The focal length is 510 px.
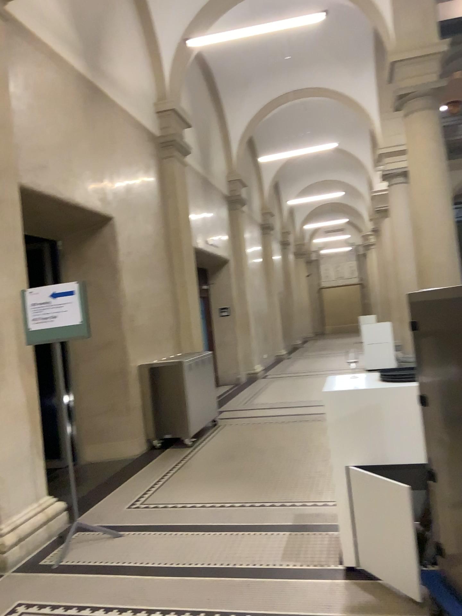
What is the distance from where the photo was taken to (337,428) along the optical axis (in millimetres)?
2803

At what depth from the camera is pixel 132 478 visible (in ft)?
15.8

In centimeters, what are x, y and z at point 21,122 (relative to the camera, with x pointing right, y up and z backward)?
(-178, 155, -434)

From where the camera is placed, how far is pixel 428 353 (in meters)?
2.13

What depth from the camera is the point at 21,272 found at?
3.86 m

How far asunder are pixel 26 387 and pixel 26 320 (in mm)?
493

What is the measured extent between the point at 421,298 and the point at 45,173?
11.7 ft

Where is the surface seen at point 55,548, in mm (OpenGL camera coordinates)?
(-1178, -1617, -3424)

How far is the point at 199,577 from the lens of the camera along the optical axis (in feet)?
9.51

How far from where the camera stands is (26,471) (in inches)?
145

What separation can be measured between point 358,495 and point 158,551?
139 centimetres

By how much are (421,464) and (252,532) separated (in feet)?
4.33

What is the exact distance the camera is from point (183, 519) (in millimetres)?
3729

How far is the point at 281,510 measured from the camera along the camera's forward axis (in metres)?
3.73

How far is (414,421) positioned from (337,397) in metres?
0.42

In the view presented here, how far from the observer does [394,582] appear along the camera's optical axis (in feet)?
8.37

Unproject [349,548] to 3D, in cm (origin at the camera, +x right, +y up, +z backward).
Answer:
(65, -134, -283)
